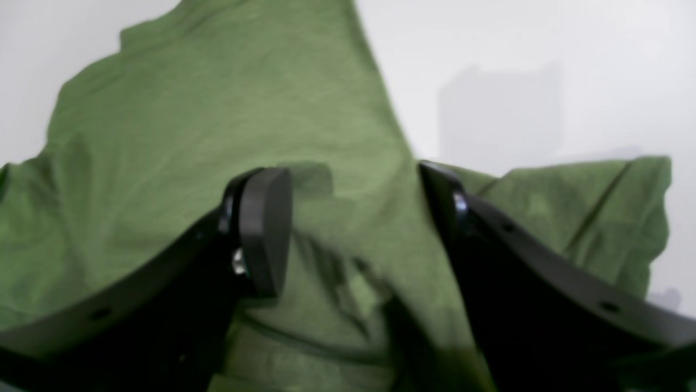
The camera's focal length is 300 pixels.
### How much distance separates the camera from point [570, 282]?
Around 5.7 cm

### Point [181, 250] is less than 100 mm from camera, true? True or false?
True

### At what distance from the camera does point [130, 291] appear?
Around 5.9 cm

